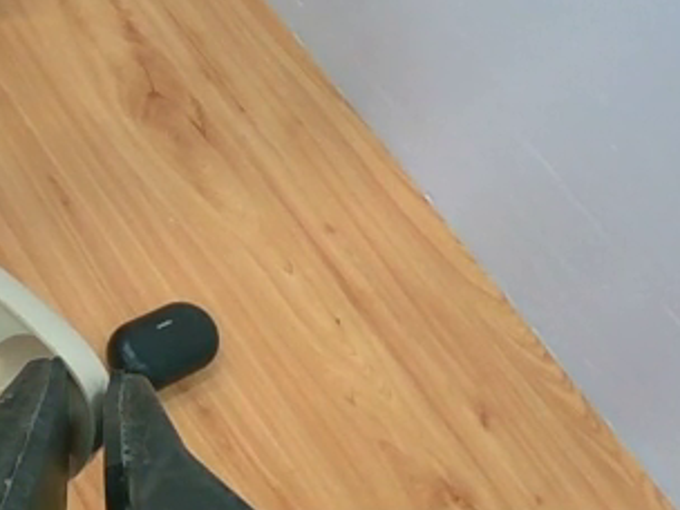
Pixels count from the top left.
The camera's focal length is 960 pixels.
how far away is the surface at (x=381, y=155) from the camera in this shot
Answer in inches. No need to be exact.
About 28 in.
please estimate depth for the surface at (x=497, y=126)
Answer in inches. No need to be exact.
About 26 in from the camera.
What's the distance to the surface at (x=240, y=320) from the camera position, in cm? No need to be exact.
55 cm from the camera.
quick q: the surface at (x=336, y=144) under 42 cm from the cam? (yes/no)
no
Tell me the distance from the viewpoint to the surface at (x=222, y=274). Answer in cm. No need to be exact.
Approximately 57 cm.
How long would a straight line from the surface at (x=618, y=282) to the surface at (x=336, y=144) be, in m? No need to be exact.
Straight line: 0.20 m.
